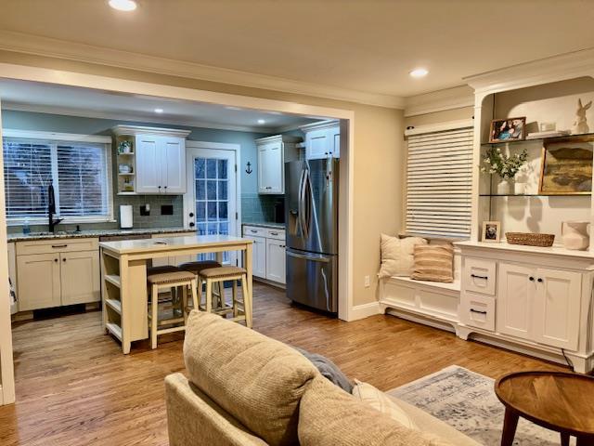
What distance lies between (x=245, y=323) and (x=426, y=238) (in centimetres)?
220

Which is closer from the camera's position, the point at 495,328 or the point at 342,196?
the point at 495,328

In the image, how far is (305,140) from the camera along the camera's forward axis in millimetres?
6031

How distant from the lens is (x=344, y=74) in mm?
3900

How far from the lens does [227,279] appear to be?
4137 millimetres

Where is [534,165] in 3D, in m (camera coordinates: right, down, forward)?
(2.13, -0.51, 3.90)

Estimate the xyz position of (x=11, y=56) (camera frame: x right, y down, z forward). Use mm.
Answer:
(-1905, -1112, 2895)

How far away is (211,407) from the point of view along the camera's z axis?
4.79 ft

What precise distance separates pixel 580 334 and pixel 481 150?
1.77m

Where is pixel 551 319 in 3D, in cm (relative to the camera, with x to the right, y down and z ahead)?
(201, 76, 342)

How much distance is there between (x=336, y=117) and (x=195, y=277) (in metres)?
2.14

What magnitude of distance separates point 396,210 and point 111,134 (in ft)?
12.5

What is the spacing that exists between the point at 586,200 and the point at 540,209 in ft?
1.17

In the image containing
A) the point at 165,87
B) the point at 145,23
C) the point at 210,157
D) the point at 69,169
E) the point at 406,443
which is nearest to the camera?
the point at 406,443

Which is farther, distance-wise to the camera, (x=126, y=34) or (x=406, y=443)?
(x=126, y=34)

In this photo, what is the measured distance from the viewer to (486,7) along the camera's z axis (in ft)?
8.11

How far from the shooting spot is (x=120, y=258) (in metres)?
3.68

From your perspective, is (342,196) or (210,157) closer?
(342,196)

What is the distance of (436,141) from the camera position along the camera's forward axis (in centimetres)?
468

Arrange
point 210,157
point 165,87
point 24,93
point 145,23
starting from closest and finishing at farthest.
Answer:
point 145,23 → point 165,87 → point 24,93 → point 210,157

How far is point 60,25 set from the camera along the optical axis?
8.93ft

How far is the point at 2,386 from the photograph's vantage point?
9.32 feet

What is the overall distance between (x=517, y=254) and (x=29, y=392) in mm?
3871
